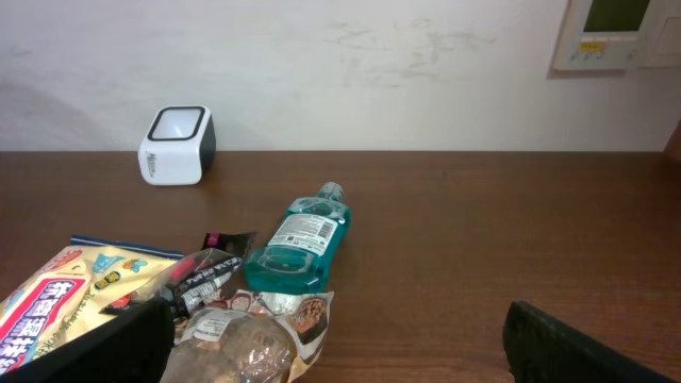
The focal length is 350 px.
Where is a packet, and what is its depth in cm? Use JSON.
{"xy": [253, 335], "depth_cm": 24.7}
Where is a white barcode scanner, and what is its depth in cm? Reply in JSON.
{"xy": [176, 153], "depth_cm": 49.6}
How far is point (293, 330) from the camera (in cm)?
25.2
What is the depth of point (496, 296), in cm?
32.5
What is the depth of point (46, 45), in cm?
55.8
